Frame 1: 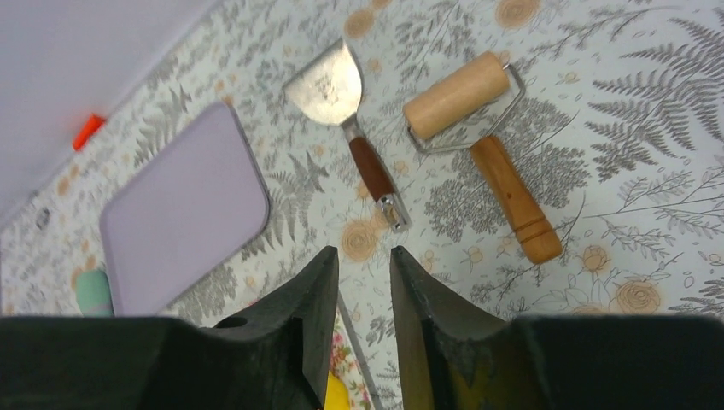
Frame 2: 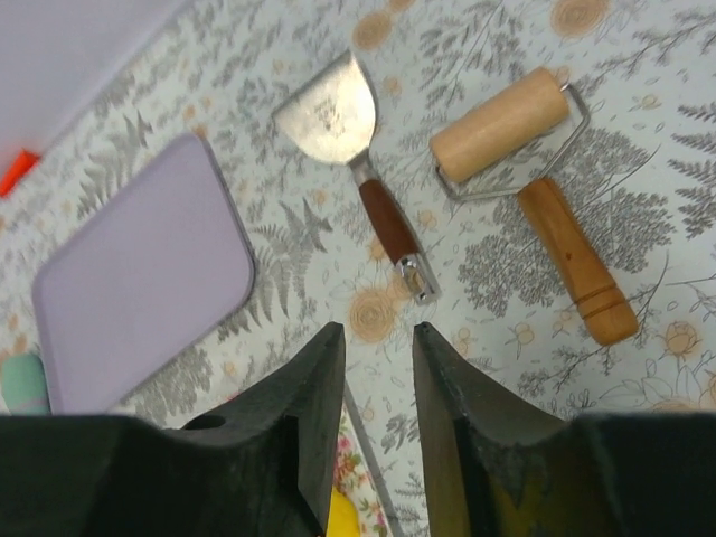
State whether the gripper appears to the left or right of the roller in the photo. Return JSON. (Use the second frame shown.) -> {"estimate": "left"}
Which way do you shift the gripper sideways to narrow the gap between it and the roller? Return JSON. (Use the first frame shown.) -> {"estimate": "right"}
